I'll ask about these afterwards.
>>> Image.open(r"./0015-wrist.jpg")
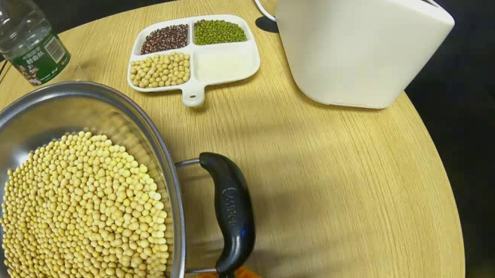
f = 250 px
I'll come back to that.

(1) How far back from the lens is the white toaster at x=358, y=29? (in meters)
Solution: 0.155 meters
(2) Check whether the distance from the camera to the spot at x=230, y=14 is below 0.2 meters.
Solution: no
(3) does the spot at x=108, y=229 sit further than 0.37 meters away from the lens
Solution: no
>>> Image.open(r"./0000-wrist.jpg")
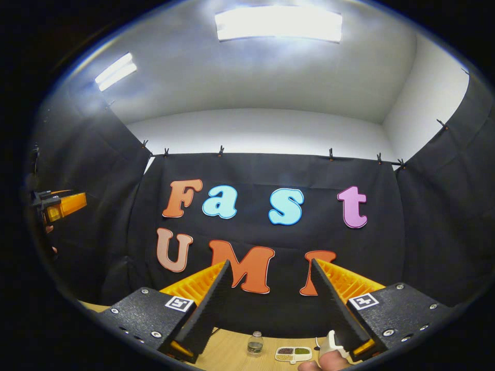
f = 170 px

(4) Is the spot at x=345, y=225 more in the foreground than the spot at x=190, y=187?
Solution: yes
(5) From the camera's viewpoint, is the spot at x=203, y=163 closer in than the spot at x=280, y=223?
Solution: no
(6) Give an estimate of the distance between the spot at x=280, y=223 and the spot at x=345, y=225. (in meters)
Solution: 0.323 meters
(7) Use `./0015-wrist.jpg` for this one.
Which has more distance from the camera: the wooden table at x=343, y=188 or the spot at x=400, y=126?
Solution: the spot at x=400, y=126
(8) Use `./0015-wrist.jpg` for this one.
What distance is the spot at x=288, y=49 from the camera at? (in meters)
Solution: 0.269 meters
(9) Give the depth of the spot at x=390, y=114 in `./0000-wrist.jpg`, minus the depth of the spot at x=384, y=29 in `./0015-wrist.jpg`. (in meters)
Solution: 1.349 meters
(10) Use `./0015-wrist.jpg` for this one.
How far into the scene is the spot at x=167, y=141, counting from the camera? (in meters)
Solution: 0.227 meters
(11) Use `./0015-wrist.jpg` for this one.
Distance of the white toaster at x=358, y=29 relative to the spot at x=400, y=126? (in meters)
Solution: 0.159 meters
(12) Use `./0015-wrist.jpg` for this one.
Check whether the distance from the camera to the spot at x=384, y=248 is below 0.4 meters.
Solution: yes
